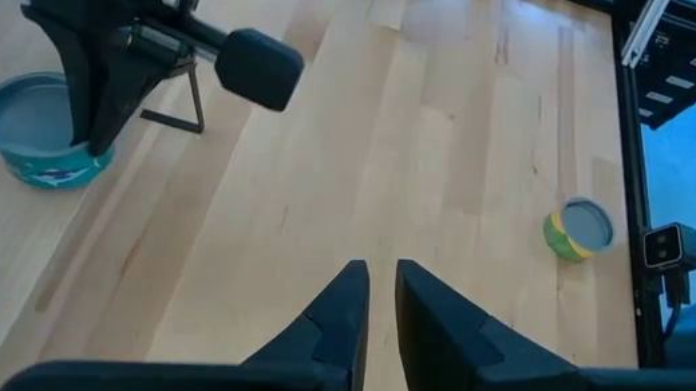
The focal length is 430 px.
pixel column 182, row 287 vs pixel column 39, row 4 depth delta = 7.9 in
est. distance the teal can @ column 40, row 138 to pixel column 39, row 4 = 3.3 in
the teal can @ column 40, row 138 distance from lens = 9.6 in
